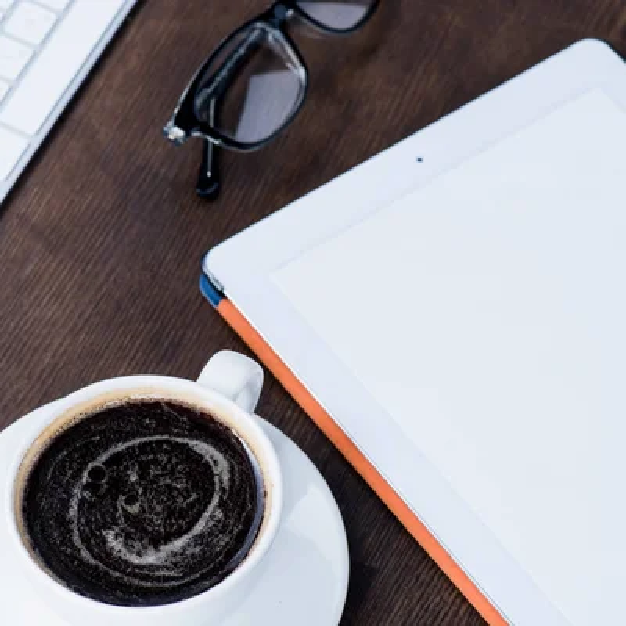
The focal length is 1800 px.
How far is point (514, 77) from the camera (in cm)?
72.3
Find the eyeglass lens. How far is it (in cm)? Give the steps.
Pixel: (251, 86)
Edges: (223, 133), (280, 35)
Apparent size = sqrt((280 - 223)^2 + (133 - 35)^2) = 113 px
Actual size: about 4.6 cm
Distance = focal length * actual size / apparent size = 1800 * 4.6 / 113 = 73.3 cm
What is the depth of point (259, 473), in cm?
59.7
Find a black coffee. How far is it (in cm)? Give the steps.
Pixel: (141, 503)
Edges: (22, 518), (260, 490)
Apparent size = sqrt((260 - 22)^2 + (518 - 490)^2) = 240 px
Actual size: about 7.9 cm
Distance = focal length * actual size / apparent size = 1800 * 7.9 / 240 = 59.2 cm
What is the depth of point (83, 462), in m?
0.594
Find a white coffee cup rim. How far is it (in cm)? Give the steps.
Pixel: (179, 395)
Edges: (10, 482), (279, 473)
Apparent size = sqrt((279 - 10)^2 + (482 - 473)^2) = 269 px
Actual size: about 8.9 cm
Distance = focal length * actual size / apparent size = 1800 * 8.9 / 269 = 59.6 cm
